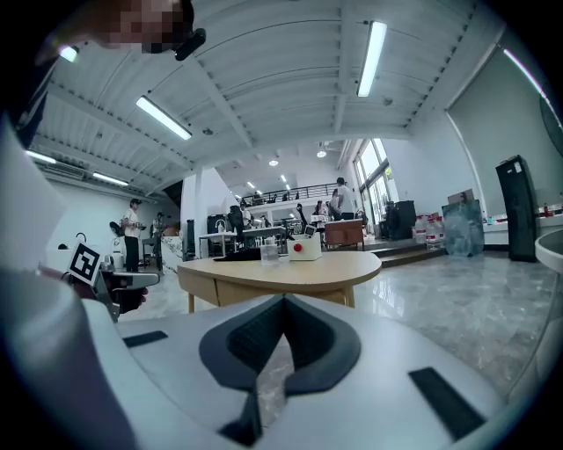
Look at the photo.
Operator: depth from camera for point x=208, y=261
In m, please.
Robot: about 0.724 m
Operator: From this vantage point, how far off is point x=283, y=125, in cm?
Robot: about 246.6 cm
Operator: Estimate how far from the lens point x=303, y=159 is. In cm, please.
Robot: about 590.0 cm
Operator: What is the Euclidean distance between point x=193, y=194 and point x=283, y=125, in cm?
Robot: about 337.5 cm
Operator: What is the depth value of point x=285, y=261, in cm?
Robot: about 55.1 cm
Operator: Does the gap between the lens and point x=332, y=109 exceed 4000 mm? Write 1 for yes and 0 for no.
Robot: 0
